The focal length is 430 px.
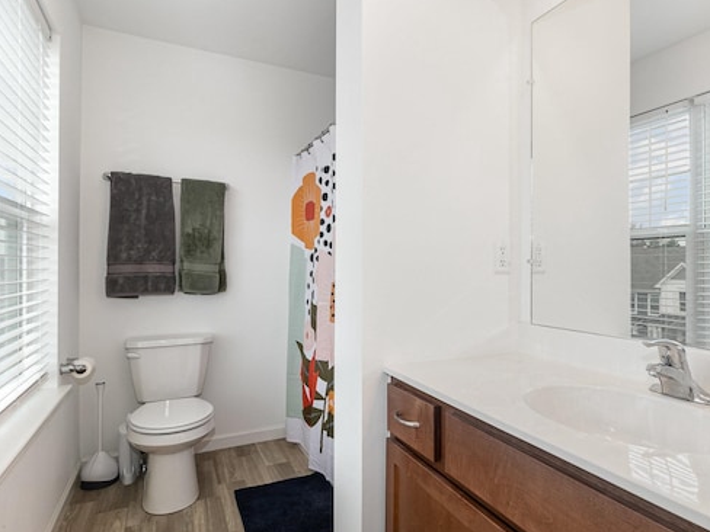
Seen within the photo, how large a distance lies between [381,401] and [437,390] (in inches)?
11.7

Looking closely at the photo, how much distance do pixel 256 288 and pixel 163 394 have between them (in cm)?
81

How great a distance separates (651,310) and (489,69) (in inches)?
36.7

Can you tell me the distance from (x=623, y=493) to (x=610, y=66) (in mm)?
1182

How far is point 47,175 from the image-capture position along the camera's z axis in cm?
197

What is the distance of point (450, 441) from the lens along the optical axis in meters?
0.97

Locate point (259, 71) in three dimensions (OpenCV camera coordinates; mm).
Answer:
(-604, -1257, 2871)

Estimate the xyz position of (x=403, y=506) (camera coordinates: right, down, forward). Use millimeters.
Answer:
(139, 672, 1161)

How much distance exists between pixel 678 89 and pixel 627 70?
17 centimetres

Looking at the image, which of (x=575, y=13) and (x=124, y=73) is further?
(x=124, y=73)

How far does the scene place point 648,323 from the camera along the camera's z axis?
1087 millimetres

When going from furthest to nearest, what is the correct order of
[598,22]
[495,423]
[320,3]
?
[320,3]
[598,22]
[495,423]

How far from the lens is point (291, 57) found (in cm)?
278

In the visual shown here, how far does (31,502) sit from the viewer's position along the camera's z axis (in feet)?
5.24

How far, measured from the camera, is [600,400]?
1.02m

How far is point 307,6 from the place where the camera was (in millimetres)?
2253

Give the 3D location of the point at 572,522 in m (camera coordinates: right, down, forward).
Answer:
(0.35, 0.42, 0.65)

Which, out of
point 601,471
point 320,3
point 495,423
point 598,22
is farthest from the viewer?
point 320,3

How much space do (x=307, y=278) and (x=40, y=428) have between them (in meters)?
1.38

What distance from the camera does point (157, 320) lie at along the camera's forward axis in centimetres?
261

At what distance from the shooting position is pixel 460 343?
137 cm

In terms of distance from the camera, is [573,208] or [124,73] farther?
[124,73]

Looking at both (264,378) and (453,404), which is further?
(264,378)
